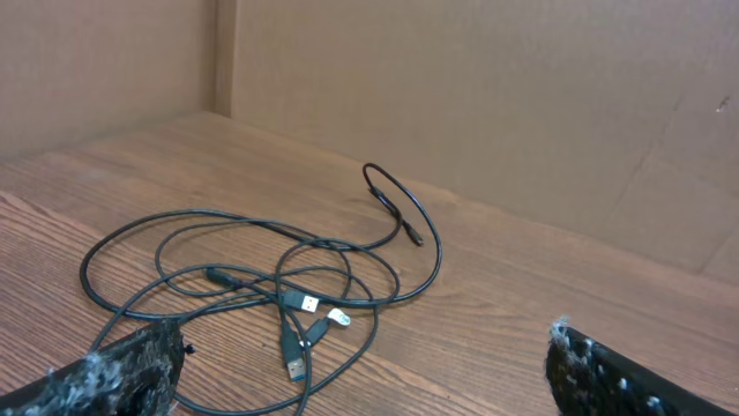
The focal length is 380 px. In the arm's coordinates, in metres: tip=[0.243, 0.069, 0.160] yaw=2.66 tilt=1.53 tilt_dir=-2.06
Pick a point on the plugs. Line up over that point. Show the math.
Plugs: pixel (307, 303)
Spot straight below the gripper: below the image
Error right in the image ≈ -0.021 m
Error up in the image ≈ 0.183 m
Image right, in the arm's axes = (cos(yaw), sin(yaw)) = (cos(2.66), sin(2.66)) = (-0.886, 0.463)
Image up, in the arm's axes = (-sin(yaw), cos(yaw)) = (-0.463, -0.886)
Move = error right × image right + error up × image up = -0.021 × (-0.886, 0.463) + 0.183 × (-0.463, -0.886) = (-0.066, -0.172) m
New position = tip + move = (0.243, 0.069) + (-0.066, -0.172) = (0.177, -0.103) m
Length of the move = √((-0.066)² + (-0.172)²) = 0.184 m
Lined up before the move (within 0.02 m)? 0.184 ≥ 0.02, so no
